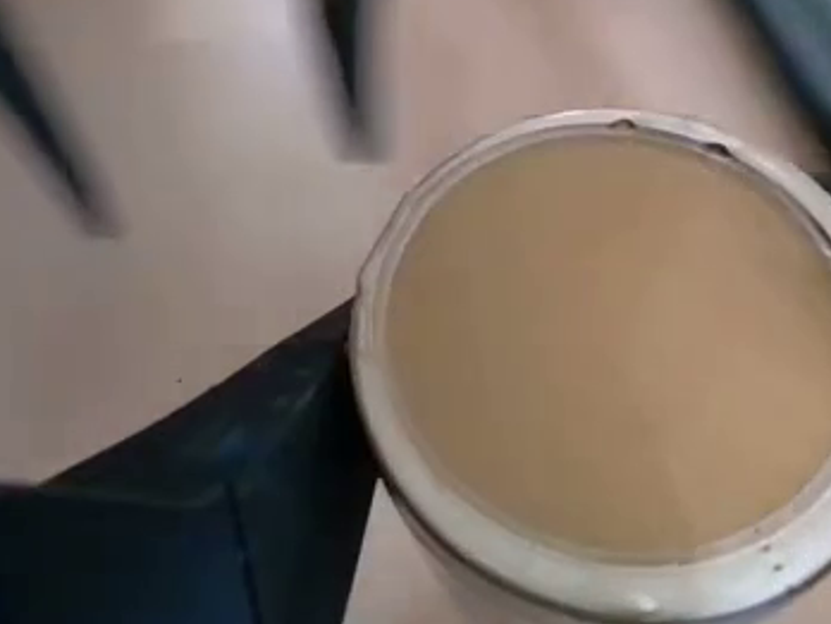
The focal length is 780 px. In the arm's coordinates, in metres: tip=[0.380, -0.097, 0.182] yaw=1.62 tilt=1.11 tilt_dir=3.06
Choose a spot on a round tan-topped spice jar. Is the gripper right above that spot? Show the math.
Round tan-topped spice jar: pixel (619, 345)
Spot straight below the gripper: (598, 332)
Gap right in the image ~ -0.006 m, ignoring height (the point only appears right of the landing spot because of the viewpoint)
Gap up in the image ~ -0.016 m
Image right, in the arm's axes = (cos(yaw), sin(yaw)) = (cos(1.62), sin(1.62)) = (-0.049, 0.999)
Image up, in the arm's axes = (-sin(yaw), cos(yaw)) = (-0.999, -0.049)
Move = gap right * image right + gap up * image up = -0.006 * (-0.049, 0.999) + (-0.016) * (-0.999, -0.049) = (0.016, -0.005) m
Goal = tip + move = (0.380, -0.097) + (0.016, -0.005) = (0.396, -0.102) m
Distance to move = sqrt(0.016**2 + (-0.005)**2) = 0.017 m
Lined up (within 0.02 m)? 0.017 < 0.02, so yes
